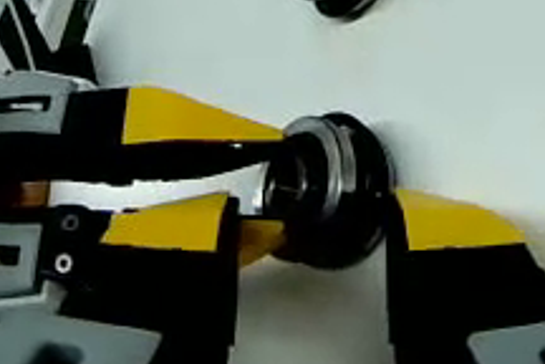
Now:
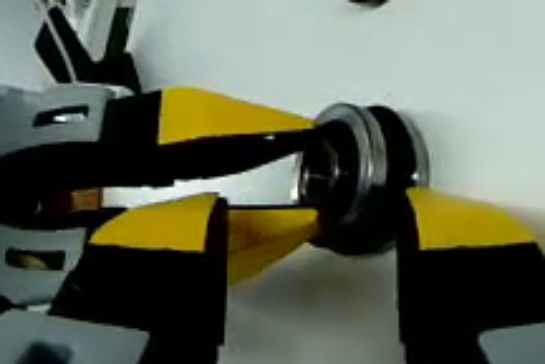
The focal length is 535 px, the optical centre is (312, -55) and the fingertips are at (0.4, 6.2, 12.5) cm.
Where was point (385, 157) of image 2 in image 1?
[355, 172]
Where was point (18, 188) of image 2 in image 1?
out of view
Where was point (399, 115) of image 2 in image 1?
[372, 130]
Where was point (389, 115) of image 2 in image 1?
[361, 129]
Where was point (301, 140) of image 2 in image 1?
[269, 150]
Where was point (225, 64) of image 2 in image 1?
[186, 65]
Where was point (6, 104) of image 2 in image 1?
out of view
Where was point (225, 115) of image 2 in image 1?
[193, 118]
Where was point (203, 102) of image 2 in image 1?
[170, 103]
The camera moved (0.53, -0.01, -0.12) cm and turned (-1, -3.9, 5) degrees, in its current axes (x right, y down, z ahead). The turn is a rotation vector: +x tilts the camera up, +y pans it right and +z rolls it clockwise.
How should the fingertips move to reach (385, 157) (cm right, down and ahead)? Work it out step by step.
Match in image 1: (355, 172)
Lens distortion: large, but it mostly cancels out here
With the camera's turn undone = (355, 172) rotated by (1, 3.9, -5) degrees = (411, 157)
Disparity in x = 411 - 385 = 26 px
Pixels from centre = 411 - 312 = 99 px
Depth = (focal length · move right - pixels from centre · move ahead) / disparity = (535 · 0.53 - 99 · (-0.12)) / 26 = (283.55 - (-11.88)) / 26 = 295.43 / 26 = 11.4 cm
Right of the camera ≈ 1.7 cm
Down from the camera ≈ 4.8 cm
From the fingertips = (right, down, depth) - fingertips = (1.7, 4.8, 11.4) - (0.4, 6.2, 12.5) = (1.3, -1.4, -1.1) cm
Between the fingers? maybe
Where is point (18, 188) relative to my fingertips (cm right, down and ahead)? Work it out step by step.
Match in image 1: out of view, so can't triangulate
Depth ≈ 15.4 cm
Right of the camera ≈ -10.3 cm
Down from the camera ≈ 8.5 cm
From the fingertips = (right, down, depth) - fingertips = (-10.3, 8.5, 15.4) - (0.4, 6.2, 12.5) = (-10.7, 2.3, 2.9) cm
Between the fingers? no
